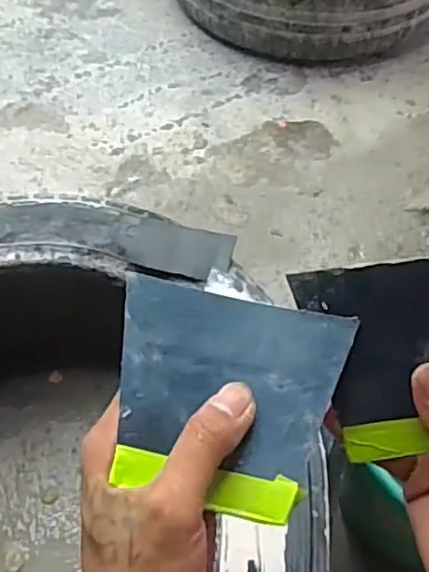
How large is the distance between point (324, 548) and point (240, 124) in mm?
843

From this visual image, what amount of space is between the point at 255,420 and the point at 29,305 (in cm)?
63.0

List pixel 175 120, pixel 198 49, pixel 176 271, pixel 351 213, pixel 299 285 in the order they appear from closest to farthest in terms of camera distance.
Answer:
pixel 299 285
pixel 176 271
pixel 351 213
pixel 175 120
pixel 198 49

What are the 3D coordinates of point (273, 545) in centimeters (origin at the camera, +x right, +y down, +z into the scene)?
(4.9, 21.4, 52.6)

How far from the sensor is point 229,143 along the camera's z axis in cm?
113.4

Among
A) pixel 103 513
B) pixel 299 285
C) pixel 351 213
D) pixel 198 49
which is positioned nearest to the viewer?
pixel 103 513

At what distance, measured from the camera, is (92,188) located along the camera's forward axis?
3.498ft

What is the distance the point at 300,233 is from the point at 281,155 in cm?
17.8

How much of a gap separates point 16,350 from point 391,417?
65.8 centimetres

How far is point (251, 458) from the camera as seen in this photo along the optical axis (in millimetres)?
294

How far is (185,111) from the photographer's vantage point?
46.37 inches

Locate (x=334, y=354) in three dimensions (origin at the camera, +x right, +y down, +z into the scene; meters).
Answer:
(0.059, 0.034, 0.307)

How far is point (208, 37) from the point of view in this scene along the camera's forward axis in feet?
4.283

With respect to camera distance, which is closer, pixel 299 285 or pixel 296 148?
pixel 299 285

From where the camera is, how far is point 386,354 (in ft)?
1.027

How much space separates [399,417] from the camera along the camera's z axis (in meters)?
0.312

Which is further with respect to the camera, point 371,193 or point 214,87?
point 214,87

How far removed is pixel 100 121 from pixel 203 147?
7.83 inches

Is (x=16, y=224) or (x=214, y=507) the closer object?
(x=214, y=507)

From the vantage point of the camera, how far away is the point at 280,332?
12.33 inches

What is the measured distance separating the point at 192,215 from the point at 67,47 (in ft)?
1.680

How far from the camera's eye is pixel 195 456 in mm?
269

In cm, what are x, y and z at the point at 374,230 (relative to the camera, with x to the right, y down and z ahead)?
(26.5, -9.2, 102.7)
